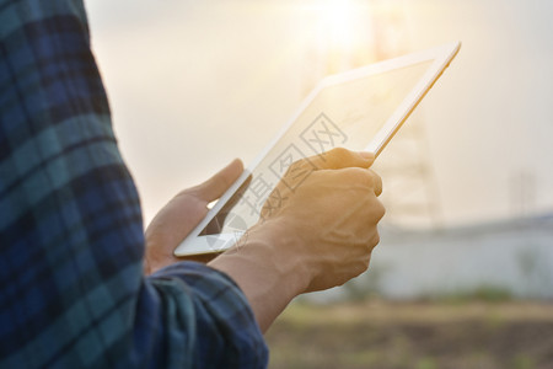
Prompt: I'm curious how long the white tablet located at (325,130) is. [cm] Leave out the unit.
Response: 25

Prompt: Report the depth value at the white tablet located at (325,130). [cm] Leave out the unit.
Response: 82

